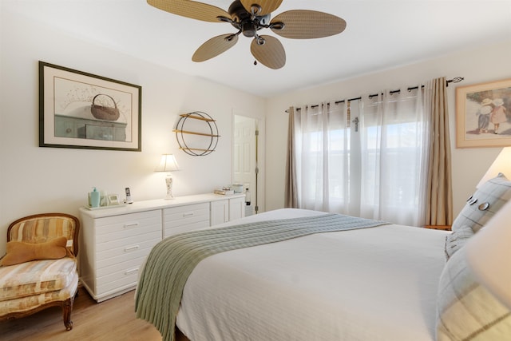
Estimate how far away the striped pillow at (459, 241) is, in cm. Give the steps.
Opposite edges: (445, 252), (471, 228)
Real size ≈ 18.7 cm
Apparent size = √((471 − 445)² + (252 − 228)²) = 35 px
Focal length ≈ 230 px
Distance = focal length × real size ÷ apparent size = 230 × 18.7 ÷ 35 = 122.9 cm
